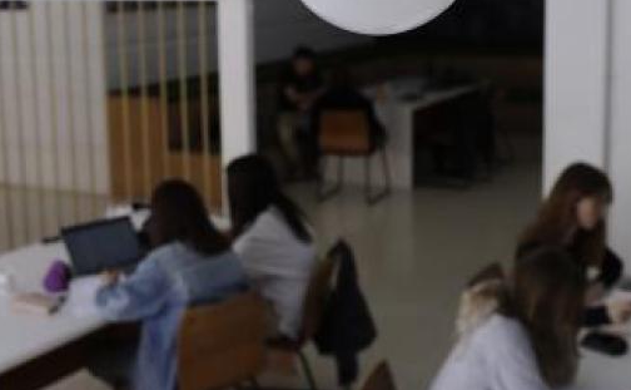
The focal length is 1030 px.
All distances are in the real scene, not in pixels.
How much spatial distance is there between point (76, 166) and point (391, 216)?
112 inches

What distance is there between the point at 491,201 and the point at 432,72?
313 centimetres

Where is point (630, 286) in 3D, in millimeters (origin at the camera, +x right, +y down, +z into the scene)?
(1162, 338, 3750)

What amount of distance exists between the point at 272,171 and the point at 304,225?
269mm

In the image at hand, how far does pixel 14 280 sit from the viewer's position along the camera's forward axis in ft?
14.1

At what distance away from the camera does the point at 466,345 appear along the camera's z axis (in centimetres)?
294

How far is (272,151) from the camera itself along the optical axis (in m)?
9.66

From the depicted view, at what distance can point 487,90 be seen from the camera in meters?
9.48

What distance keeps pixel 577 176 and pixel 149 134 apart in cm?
538

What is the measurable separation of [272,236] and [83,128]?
17.2ft

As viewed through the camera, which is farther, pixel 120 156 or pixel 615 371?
pixel 120 156

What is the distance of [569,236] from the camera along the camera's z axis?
382cm

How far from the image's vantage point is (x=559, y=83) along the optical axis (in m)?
4.47

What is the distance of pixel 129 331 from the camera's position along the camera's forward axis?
444 cm

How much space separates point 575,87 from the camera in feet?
14.6

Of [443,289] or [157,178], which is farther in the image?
[157,178]

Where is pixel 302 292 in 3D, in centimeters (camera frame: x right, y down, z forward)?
(-5, 40, 437)

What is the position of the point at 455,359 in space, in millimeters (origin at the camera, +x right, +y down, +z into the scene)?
(403, 467, 2978)

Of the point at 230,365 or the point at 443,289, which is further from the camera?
the point at 443,289

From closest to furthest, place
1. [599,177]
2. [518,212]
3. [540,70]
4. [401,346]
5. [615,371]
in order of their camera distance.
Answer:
[615,371]
[599,177]
[401,346]
[518,212]
[540,70]

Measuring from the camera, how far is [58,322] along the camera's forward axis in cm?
383

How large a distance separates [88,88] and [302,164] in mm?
2067

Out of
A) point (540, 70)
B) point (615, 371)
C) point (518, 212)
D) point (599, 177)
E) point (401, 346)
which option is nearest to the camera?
point (615, 371)
